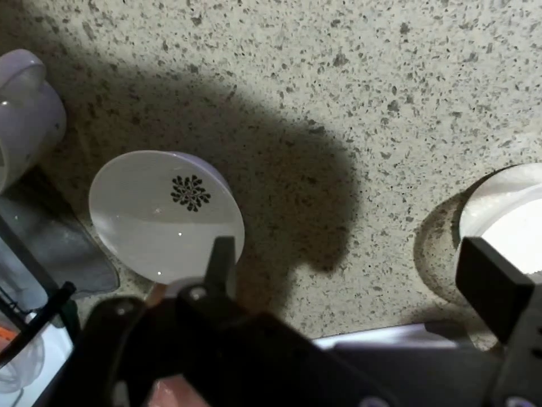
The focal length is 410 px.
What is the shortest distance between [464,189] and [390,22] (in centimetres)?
16.0

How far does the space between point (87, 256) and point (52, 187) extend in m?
0.092

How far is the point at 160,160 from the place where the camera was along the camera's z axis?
0.362 meters

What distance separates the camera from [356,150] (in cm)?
37.1

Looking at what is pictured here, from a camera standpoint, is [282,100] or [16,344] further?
[16,344]

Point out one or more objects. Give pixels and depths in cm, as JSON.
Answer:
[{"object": "bowl", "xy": [157, 208], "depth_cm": 43.9}]

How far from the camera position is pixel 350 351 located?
97mm

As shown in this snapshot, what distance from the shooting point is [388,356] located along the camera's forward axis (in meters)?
0.093

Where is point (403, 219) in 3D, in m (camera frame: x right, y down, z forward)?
(0.127, 0.015, 0.398)

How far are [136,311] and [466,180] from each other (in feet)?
1.106

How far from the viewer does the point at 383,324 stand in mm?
473

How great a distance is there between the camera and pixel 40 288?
481mm

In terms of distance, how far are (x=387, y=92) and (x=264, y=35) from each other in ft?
0.362

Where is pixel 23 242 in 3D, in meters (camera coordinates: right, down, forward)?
(-0.291, 0.046, 0.486)

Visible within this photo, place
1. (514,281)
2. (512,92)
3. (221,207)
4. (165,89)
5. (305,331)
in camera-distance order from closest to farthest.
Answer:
(514,281), (512,92), (165,89), (221,207), (305,331)

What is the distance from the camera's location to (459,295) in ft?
1.418

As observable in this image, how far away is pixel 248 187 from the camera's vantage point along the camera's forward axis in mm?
411
